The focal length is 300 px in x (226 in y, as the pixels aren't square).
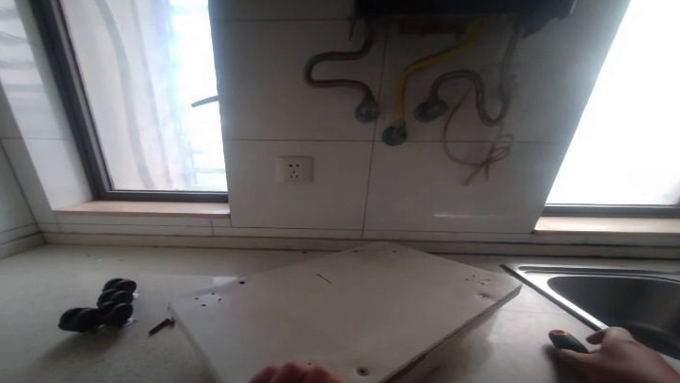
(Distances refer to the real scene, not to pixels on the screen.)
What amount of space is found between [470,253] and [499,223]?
0.130m

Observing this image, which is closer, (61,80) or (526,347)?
(526,347)

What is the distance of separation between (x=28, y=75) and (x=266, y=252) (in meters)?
0.928

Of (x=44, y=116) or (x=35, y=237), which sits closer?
(x=35, y=237)

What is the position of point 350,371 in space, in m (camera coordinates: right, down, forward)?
(0.011, 0.225, 0.247)

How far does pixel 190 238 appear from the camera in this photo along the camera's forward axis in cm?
78.7

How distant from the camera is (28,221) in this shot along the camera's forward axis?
75.6 cm

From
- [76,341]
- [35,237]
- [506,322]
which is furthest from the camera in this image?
[35,237]

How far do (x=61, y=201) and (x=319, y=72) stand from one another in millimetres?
905

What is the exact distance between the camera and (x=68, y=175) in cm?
86.4

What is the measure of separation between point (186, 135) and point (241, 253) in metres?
1.109

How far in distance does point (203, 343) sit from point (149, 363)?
0.515 feet

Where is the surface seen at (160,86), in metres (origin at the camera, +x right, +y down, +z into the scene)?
(-0.810, -0.607, 1.379)

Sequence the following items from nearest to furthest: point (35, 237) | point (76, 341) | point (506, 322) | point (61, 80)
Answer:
point (76, 341) < point (506, 322) < point (35, 237) < point (61, 80)

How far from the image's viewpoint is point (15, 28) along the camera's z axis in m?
0.774

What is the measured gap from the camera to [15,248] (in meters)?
0.685

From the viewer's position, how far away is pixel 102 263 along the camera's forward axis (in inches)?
25.88

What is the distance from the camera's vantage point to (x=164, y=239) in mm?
774

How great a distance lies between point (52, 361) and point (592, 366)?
70.7cm

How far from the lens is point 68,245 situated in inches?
30.33

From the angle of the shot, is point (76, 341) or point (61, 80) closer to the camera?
point (76, 341)

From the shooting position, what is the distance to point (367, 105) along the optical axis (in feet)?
2.293

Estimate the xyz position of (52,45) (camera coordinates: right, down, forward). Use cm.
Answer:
(-76.5, -50.4, 80.6)
